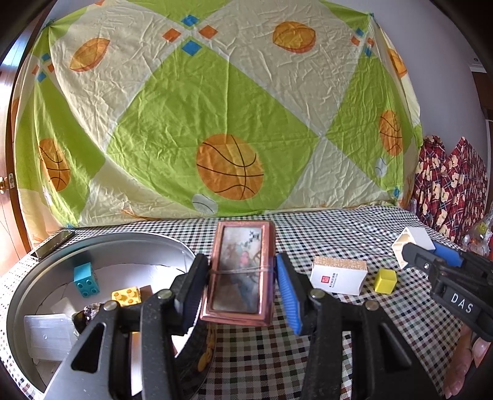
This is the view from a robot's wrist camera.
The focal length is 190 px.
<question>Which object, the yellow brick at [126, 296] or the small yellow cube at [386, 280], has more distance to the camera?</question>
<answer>the small yellow cube</answer>
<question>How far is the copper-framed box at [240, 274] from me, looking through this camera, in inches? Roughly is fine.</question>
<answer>The camera is 4 in from the copper-framed box at [240, 274].</answer>
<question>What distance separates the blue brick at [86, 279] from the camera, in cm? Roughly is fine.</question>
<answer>Close to 18 cm.</answer>
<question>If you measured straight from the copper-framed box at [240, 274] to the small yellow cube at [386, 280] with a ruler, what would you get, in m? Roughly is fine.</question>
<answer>Just about 0.22 m.</answer>
